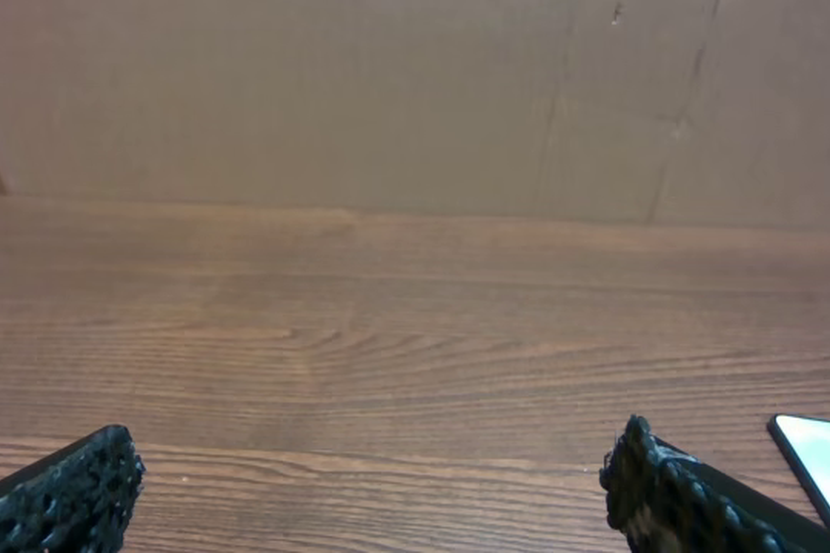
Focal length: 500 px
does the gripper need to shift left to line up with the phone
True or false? False.
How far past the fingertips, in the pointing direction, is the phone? 15.8 centimetres forward.
